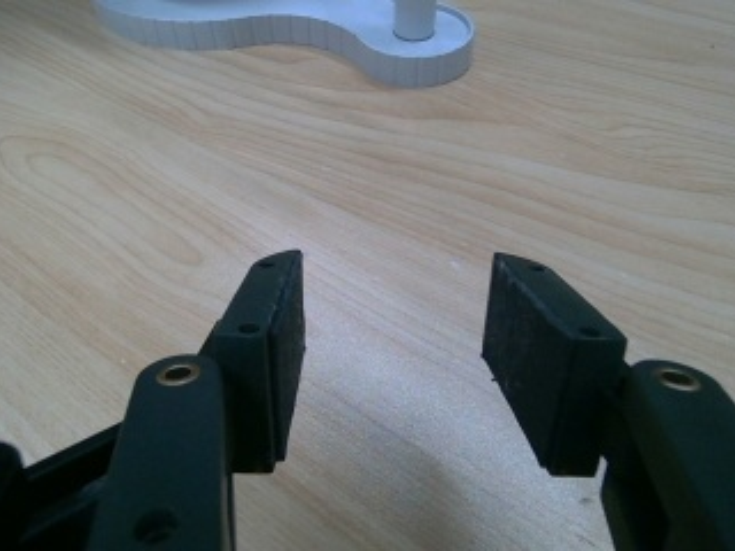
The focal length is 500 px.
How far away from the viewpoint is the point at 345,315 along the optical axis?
0.516ft

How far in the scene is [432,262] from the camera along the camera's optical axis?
0.17 metres

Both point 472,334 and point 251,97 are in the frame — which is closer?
point 472,334

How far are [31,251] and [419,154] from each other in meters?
0.15

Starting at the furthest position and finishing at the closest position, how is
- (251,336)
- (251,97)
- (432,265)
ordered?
1. (251,97)
2. (432,265)
3. (251,336)

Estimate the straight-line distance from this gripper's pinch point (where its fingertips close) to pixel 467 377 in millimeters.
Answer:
45

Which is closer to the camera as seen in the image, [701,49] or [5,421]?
[5,421]

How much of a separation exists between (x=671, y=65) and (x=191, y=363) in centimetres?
27.9

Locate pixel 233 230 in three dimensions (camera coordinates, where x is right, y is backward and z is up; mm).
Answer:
(-49, -180, 16)

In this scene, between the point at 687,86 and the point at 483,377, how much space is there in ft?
0.64

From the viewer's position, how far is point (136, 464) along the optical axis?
53 mm

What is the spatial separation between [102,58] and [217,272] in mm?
168

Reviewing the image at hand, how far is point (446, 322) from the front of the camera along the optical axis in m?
0.16

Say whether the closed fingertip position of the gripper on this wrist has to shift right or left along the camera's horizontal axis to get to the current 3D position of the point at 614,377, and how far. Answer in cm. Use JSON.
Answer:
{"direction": "right", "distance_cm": 3.1}

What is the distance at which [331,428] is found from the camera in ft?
0.44

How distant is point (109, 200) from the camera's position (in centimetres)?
19.0

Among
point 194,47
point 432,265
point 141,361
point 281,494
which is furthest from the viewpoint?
point 194,47

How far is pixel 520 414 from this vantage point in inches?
3.57

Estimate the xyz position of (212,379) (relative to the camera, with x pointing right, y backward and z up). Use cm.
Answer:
(-2.1, -6.8, -1.4)

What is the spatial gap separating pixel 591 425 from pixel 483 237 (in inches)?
4.24

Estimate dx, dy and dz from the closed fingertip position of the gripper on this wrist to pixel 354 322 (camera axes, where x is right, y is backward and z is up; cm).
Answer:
(-1.0, -4.3, -0.8)

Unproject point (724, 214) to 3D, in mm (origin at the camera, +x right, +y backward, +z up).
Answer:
(132, -186, 22)

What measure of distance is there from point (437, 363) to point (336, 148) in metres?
0.11

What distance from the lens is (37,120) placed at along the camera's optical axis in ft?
0.73

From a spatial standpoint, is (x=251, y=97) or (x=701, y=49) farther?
(x=701, y=49)

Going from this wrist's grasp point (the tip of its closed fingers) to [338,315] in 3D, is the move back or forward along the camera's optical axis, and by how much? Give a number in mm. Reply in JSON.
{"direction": "forward", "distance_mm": 45}

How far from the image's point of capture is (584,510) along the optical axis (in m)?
0.12
